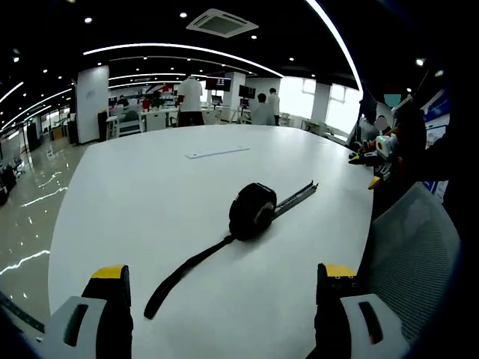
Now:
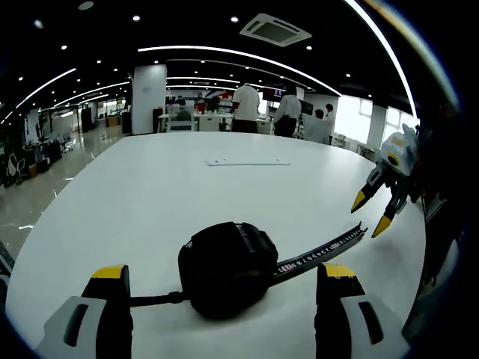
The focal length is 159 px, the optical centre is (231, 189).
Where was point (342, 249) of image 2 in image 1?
[304, 197]
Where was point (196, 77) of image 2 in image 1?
[137, 74]
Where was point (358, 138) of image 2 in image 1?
[302, 114]
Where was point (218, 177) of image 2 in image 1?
[204, 166]
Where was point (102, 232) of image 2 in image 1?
[142, 224]
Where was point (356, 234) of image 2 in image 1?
[311, 188]
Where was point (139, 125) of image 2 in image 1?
[85, 132]
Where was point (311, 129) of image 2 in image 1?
[256, 112]
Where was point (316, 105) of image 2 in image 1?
[258, 88]
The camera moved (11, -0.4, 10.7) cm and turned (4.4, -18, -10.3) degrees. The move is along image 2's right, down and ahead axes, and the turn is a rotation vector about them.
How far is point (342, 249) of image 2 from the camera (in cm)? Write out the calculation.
Match in image 1: (304, 197)
Lens distortion: too large to triangulate
Estimated depth: about 19.3 cm
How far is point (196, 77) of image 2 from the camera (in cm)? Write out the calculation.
Match in image 1: (137, 74)
Lens distortion: too large to triangulate
Estimated depth: about 493.2 cm
